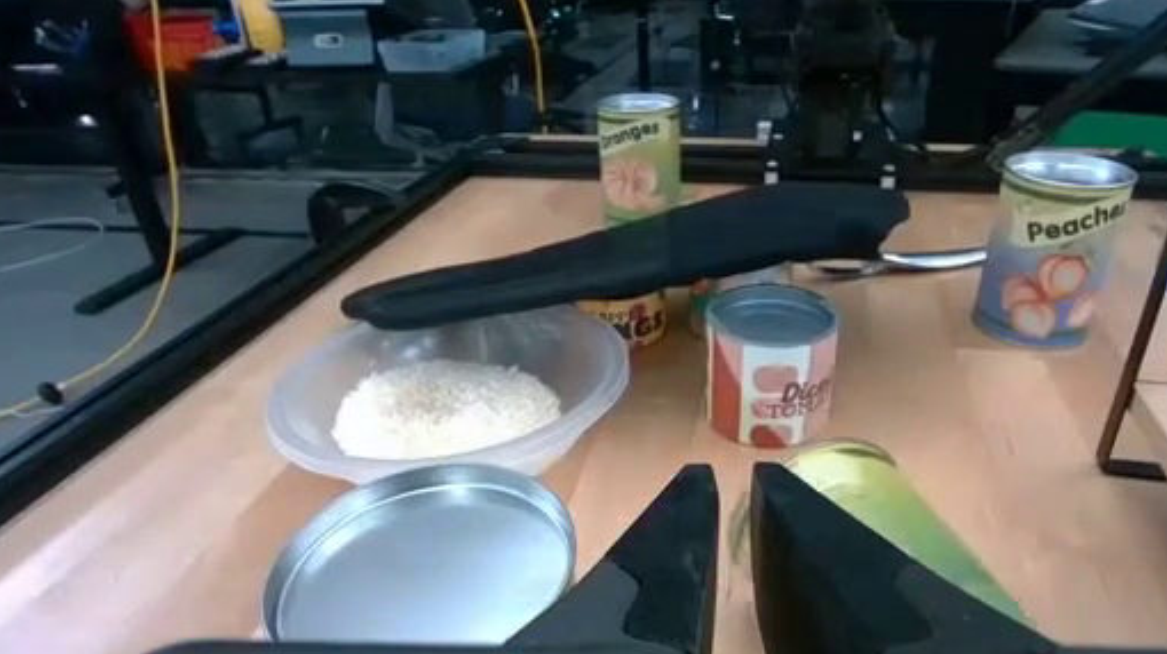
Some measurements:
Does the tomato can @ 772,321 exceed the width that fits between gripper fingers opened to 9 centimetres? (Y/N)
N
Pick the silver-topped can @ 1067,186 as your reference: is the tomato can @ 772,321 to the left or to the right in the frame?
Left
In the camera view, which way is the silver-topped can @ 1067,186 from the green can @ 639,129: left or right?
Right
